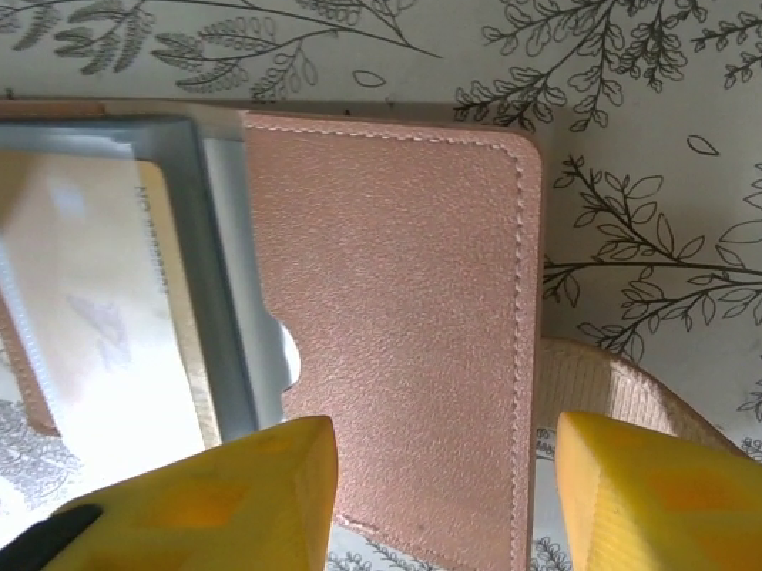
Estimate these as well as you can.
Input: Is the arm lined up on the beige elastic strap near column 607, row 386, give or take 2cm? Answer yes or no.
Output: no
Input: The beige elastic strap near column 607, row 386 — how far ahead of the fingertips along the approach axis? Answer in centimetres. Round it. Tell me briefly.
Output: Estimated 2cm.
